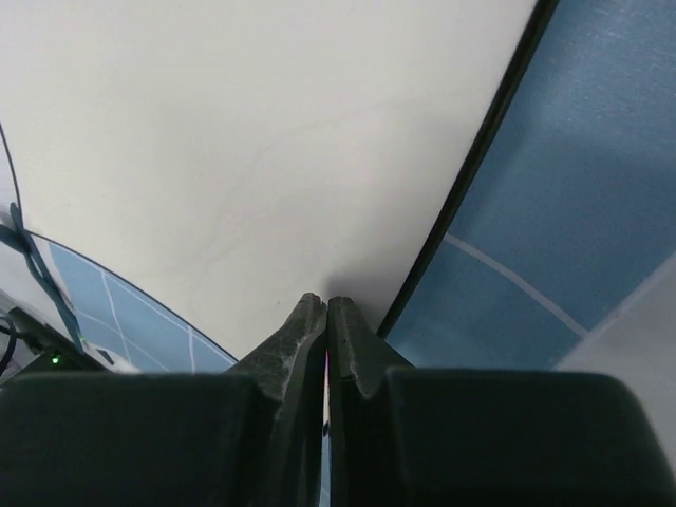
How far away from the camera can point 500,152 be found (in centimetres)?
10.4

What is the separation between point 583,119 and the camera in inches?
3.56

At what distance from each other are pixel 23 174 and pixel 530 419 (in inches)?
12.59

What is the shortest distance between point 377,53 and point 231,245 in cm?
10.9

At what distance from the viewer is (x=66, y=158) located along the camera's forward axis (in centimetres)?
22.1

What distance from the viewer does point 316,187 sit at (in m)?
0.140

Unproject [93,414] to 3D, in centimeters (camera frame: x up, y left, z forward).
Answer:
(-1.3, 1.8, 3.1)

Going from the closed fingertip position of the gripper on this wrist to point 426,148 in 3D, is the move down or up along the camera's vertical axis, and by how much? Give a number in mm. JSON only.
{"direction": "up", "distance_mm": 46}

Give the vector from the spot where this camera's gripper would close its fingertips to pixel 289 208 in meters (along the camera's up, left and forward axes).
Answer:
(0.034, 0.014, 0.003)

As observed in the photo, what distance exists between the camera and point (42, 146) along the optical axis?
22.7 cm

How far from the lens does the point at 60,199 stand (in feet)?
0.827

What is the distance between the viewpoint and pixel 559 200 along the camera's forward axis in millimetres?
103

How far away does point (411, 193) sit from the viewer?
0.123 metres

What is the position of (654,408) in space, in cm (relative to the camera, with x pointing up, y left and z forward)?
(-4.7, -9.5, 12.2)

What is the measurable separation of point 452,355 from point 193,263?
0.437 ft

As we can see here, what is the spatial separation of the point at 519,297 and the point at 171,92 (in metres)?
0.139

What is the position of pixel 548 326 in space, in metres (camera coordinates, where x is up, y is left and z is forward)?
(-0.023, -0.064, 0.124)

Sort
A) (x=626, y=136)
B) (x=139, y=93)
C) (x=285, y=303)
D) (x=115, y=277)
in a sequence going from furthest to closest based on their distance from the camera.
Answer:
1. (x=115, y=277)
2. (x=285, y=303)
3. (x=139, y=93)
4. (x=626, y=136)

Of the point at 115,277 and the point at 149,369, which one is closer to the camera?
the point at 115,277

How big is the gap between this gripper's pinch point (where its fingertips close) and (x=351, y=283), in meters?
0.013

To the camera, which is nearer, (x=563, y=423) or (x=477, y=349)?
(x=563, y=423)

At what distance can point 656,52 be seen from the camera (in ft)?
0.257

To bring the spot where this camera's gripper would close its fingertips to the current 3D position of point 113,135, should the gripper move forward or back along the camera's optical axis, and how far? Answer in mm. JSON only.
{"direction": "forward", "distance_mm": 36}

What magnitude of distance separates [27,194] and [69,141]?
10.2cm

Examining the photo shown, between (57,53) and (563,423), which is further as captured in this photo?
(57,53)

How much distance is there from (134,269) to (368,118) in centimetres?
19.7

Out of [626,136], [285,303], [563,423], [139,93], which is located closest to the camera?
[563,423]
